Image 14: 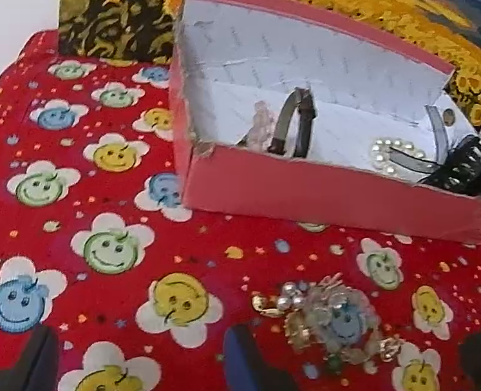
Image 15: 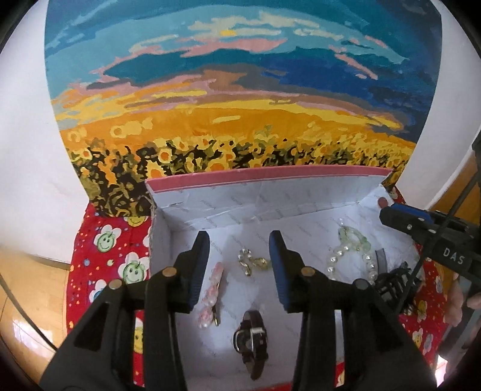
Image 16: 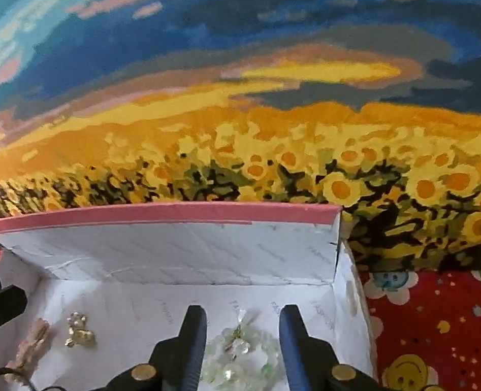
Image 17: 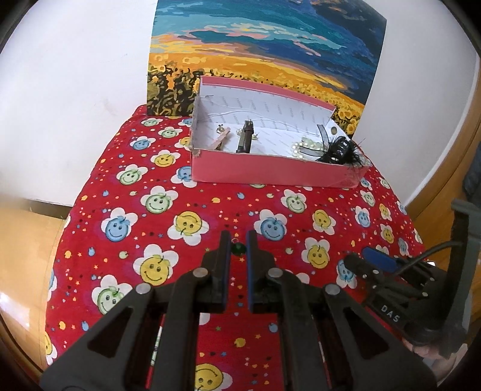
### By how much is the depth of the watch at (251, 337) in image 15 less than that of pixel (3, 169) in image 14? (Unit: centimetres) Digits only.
11.2

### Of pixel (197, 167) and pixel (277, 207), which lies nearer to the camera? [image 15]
pixel (197, 167)

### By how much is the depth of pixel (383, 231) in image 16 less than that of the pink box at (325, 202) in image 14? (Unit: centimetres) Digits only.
5.5

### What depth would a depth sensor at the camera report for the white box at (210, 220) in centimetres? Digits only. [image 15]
19.6

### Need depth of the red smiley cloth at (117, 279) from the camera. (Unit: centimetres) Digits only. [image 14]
17.4

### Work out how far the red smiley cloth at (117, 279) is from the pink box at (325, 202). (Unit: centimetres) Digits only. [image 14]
12.5

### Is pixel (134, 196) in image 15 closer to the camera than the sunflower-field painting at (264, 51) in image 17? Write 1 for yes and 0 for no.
1

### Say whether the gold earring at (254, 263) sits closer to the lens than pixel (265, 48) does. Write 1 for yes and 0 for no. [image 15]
0

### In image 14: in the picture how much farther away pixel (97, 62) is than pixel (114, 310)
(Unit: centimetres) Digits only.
16.3

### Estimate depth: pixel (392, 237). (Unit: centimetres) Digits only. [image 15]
18.1

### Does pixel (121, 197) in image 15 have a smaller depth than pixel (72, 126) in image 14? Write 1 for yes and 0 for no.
1

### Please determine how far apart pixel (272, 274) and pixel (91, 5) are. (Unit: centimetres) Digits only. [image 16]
18.8

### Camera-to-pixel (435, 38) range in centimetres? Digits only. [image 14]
36.2

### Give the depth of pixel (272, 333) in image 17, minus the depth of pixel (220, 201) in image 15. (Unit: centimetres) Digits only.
-5.3

